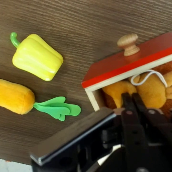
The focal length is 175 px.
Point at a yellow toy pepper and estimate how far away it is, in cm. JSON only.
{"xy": [38, 57], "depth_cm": 23.2}
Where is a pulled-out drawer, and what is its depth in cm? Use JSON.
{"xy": [148, 53], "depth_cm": 17.2}
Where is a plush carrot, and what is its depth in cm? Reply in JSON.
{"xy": [2, 93], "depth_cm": 25.9}
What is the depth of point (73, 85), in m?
0.281
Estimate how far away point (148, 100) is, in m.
0.175
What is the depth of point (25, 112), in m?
0.272
